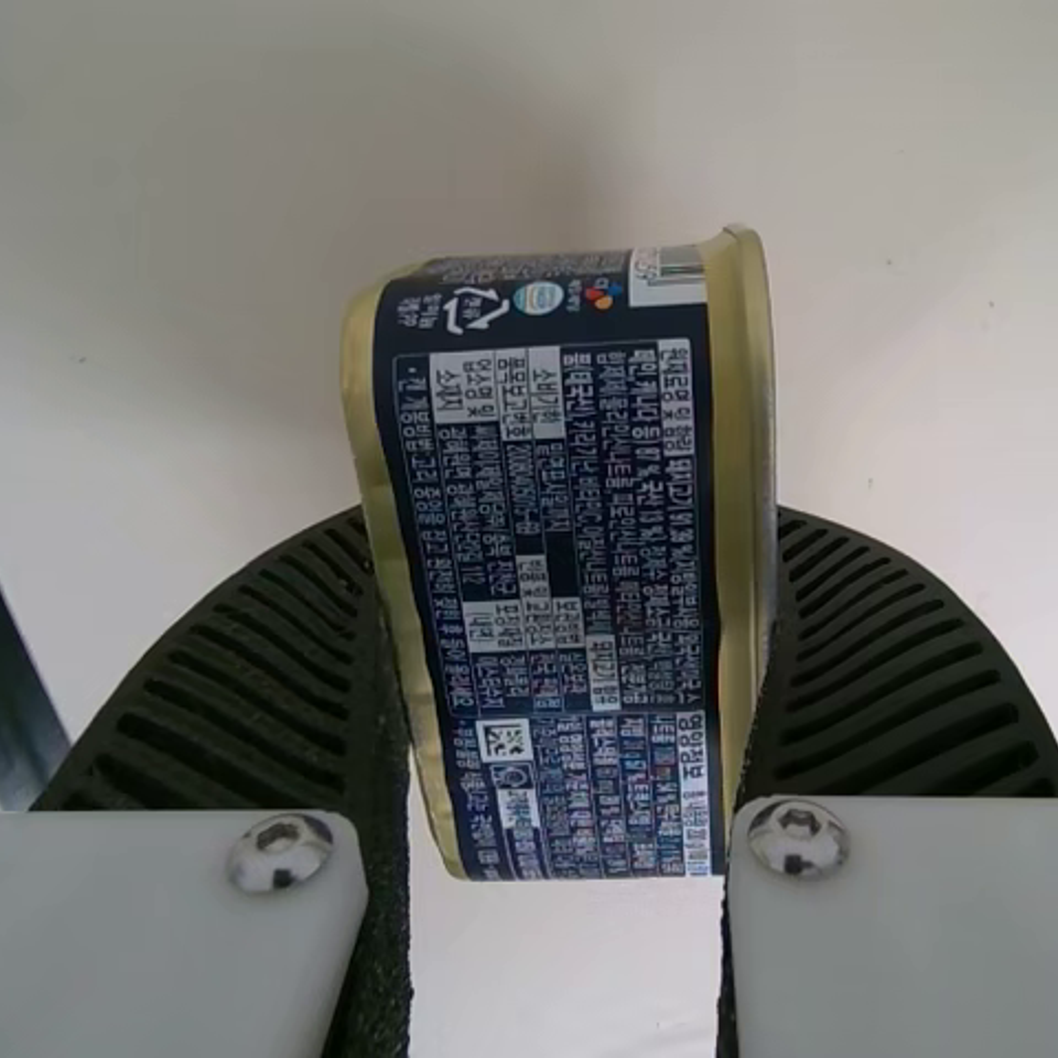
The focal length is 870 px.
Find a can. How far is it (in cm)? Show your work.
Position in the image: (560, 413)
Edges: (379, 585), (774, 545)
Apparent span = sqrt((774 - 379)**2 + (585 - 545)**2) = 397 px
Physical span ~ 4.5 cm
Depth = focal length * physical span / apparent span = 870 * 4.5 / 397 = 9.9 cm
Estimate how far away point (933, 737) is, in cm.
8.0
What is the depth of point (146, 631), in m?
0.18
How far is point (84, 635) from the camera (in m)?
0.18
